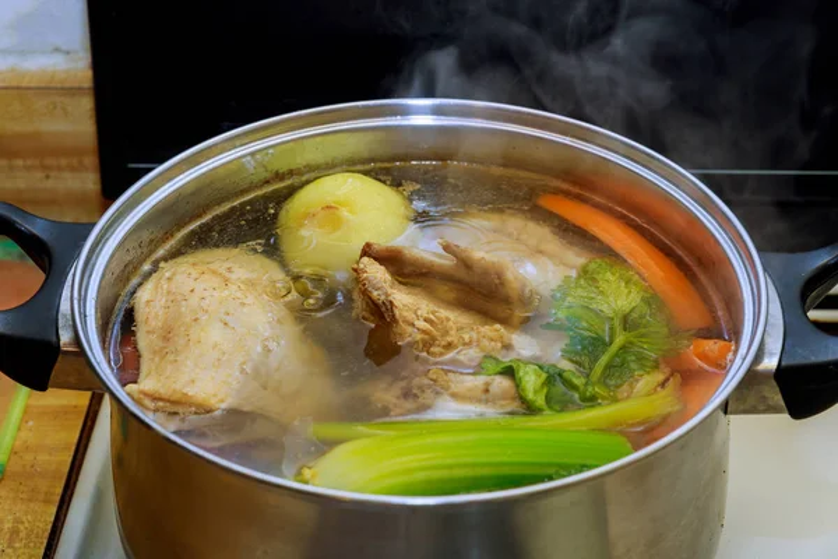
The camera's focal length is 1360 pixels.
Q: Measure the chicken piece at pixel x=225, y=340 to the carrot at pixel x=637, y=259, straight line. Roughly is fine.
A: Approx. 0.18 meters.
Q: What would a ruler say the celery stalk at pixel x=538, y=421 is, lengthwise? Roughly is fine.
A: Approx. 0.13 meters.
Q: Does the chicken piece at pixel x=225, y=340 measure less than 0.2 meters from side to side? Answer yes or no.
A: Yes.
